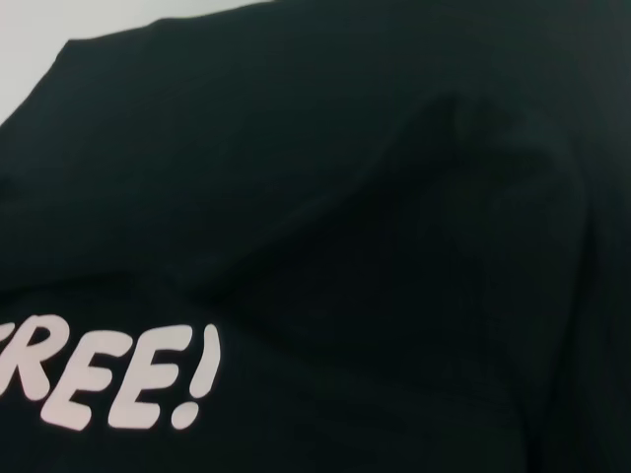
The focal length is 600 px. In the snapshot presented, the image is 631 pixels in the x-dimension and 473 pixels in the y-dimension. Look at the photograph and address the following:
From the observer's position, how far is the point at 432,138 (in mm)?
322

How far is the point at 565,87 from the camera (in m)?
0.316

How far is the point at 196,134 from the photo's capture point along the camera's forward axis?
42.0 cm

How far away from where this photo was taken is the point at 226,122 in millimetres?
414

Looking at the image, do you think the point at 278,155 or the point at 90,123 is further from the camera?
the point at 90,123

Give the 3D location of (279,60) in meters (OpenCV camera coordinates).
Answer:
(-0.030, -0.130, 0.437)

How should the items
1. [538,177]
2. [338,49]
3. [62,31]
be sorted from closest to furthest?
[538,177]
[338,49]
[62,31]

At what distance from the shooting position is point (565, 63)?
1.071 feet

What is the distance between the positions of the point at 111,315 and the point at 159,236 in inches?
2.26

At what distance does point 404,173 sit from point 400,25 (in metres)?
0.141

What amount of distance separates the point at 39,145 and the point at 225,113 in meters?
0.179

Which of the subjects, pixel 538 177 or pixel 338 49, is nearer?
pixel 538 177

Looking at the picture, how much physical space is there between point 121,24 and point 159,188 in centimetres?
27.8

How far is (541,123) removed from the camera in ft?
1.005

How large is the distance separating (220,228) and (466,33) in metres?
0.194

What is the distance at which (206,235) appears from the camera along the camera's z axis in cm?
35.0

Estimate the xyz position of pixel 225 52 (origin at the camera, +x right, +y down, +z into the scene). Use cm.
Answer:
(-7.6, -14.7, 47.4)

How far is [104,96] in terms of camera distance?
1.664 ft

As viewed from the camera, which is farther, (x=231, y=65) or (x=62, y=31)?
(x=62, y=31)

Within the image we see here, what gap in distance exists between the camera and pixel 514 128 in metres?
0.310

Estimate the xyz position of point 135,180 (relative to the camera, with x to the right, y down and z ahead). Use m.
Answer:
(-0.128, -0.040, 0.412)

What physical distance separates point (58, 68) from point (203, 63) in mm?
189

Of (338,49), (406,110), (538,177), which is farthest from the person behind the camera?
(338,49)
